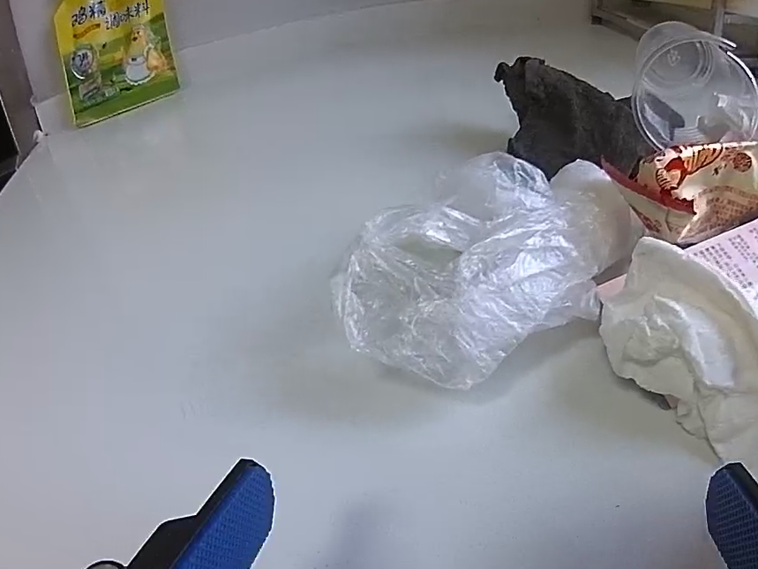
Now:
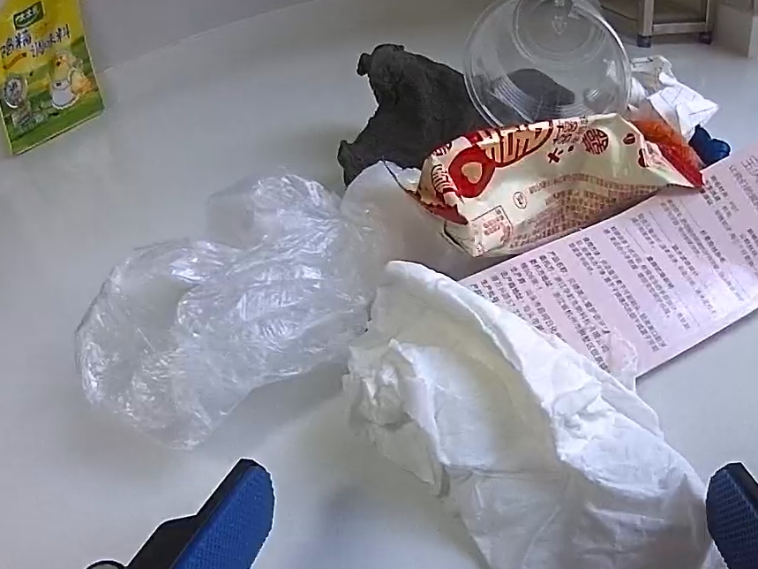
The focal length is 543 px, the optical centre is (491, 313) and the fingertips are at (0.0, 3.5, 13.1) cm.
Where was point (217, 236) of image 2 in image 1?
[458, 206]
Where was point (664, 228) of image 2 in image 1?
out of view
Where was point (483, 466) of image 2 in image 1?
[729, 387]
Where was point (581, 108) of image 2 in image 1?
[695, 132]
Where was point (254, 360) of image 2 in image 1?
[531, 310]
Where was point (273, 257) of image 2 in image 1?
[533, 226]
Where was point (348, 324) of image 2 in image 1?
[590, 286]
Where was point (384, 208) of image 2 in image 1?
[601, 197]
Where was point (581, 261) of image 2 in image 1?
[738, 252]
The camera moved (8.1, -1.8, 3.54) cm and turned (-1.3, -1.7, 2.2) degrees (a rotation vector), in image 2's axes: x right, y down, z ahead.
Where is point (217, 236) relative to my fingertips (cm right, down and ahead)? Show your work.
In image 1: (458, 206)
Lens distortion: too large to triangulate
Estimated depth ~ 15.7 cm
Right of the camera ~ -8.8 cm
Down from the camera ~ -2.5 cm
Offset = (right, down, depth) - fingertips = (-8.8, -2.5, 15.7) - (0.0, 3.5, 13.1) = (-8.8, -6.0, 2.6) cm
Between the fingers? no
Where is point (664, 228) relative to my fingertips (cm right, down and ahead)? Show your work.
In image 1: out of view, so can't triangulate
Estimated depth ~ 18.1 cm
Right of the camera ~ 6.1 cm
Down from the camera ~ -3.0 cm
Offset = (right, down, depth) - fingertips = (6.1, -3.0, 18.1) - (0.0, 3.5, 13.1) = (6.1, -6.5, 5.0) cm
Between the fingers? no
